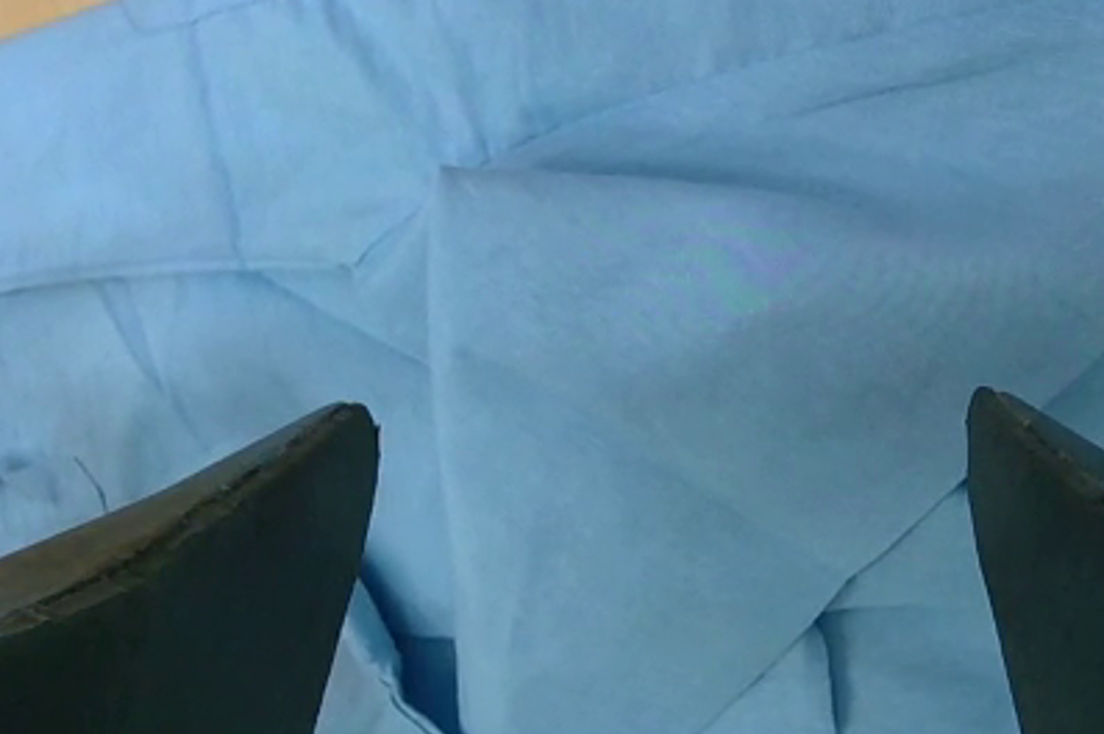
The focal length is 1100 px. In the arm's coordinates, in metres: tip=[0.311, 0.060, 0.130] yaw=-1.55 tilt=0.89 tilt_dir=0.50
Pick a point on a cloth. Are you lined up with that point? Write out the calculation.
Cloth: pixel (1085, 51)
Spot straight below the gripper: (855, 345)
Gap right in the image ≈ 0.036 m
Gap up in the image ≈ 0.053 m
Image right, in the arm's axes = (cos(yaw), sin(yaw)) = (cos(-1.55), sin(-1.55)) = (0.021, -1.000)
Image up, in the arm's axes = (-sin(yaw), cos(yaw)) = (1.000, 0.021)
Move = gap right × image right + gap up × image up = 0.036 × (0.021, -1.000) + 0.053 × (1.000, 0.021) = (0.054, -0.035) m
Goal = tip + move = (0.311, 0.060) + (0.054, -0.035) = (0.365, 0.025) m
Distance to move = √(0.054² + (-0.035)²) = 0.064 m
Lined up (within 0.02 m)? 0.064 ≥ 0.02, so no
